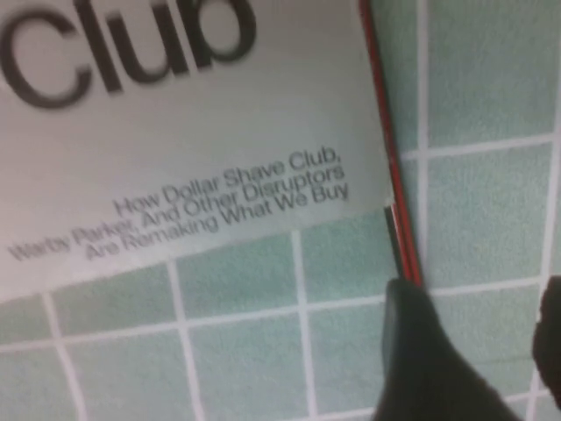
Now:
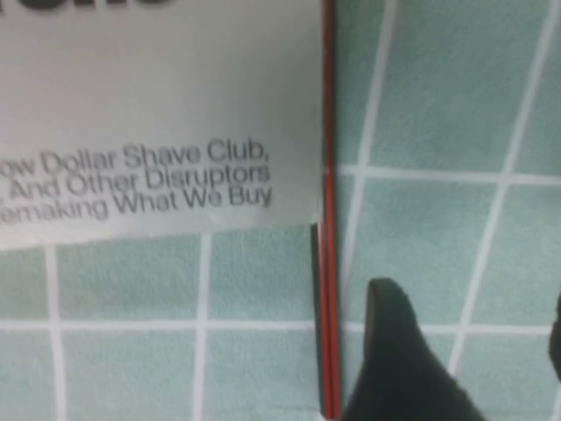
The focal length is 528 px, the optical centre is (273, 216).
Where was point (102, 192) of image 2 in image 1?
[211, 210]
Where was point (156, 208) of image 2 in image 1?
[255, 215]
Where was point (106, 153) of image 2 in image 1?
[211, 180]
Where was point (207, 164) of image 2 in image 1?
[291, 173]
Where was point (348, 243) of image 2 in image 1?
[421, 219]
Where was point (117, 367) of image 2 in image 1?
[238, 353]
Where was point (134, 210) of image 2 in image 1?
[238, 220]
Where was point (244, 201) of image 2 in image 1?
[326, 197]
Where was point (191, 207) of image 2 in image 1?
[283, 210]
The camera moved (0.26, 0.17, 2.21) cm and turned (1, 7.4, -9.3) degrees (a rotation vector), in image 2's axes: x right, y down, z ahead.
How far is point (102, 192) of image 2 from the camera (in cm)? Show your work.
Same point in image 1: (211, 210)
Lens distortion: small
Corrected for the turn = (211, 210) rotated by (-1, -7.4, 9.3) degrees = (142, 203)
Disparity in x = 142 - 102 = 40 px
Pixels from centre = 142 - 273 = -131 px
Depth = (focal length * move right - pixels from centre * move ahead) / disparity = (528 * 0.26 - (-131) * 2.21) / 40 = (137.28 - (-289.51)) / 40 = 426.79 / 40 = 10.7 cm
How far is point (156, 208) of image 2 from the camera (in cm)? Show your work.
Same point in image 1: (255, 215)
Lens distortion: small
Corrected for the turn = (255, 215) rotated by (-1, -7.4, 9.3) degrees = (186, 216)
Disparity in x = 186 - 156 = 30 px
Pixels from centre = 186 - 273 = -87 px
Depth = (focal length * move right - pixels from centre * move ahead) / disparity = (528 * 0.26 - (-87) * 2.21) / 30 = (137.28 - (-192.27)) / 30 = 329.55 / 30 = 11.0 cm
